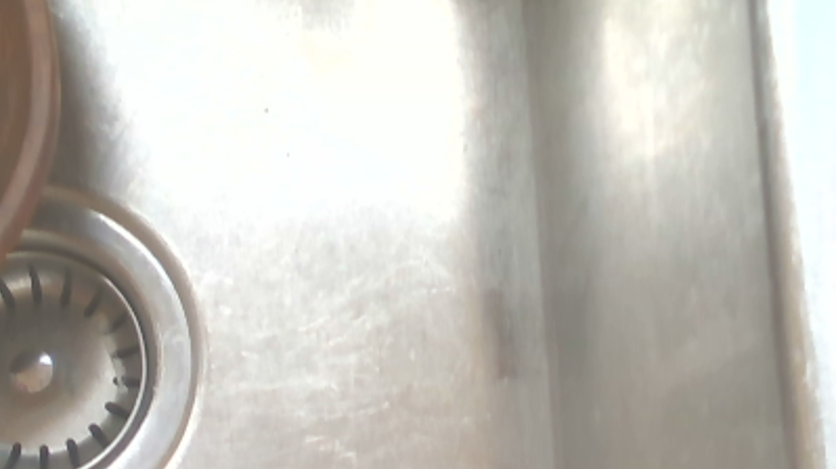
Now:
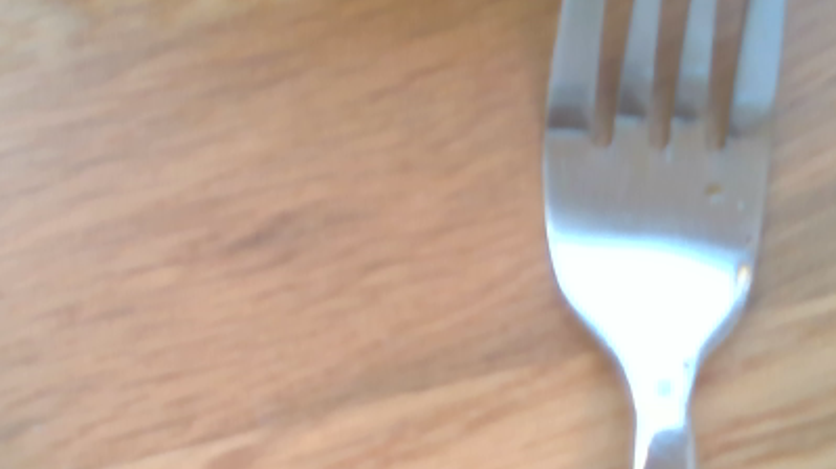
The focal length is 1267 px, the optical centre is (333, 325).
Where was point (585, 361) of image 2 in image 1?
out of view
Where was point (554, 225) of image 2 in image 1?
out of view
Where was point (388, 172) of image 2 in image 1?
out of view
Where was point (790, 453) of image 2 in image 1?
out of view
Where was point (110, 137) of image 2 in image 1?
out of view
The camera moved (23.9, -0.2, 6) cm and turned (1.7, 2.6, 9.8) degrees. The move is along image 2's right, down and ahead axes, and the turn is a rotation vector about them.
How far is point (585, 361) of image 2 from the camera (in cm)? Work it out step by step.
Same point in image 1: out of view, so can't triangulate
Depth ~ 14.6 cm
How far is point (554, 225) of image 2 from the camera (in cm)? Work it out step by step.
Same point in image 1: out of view, so can't triangulate
Depth ~ 14.6 cm
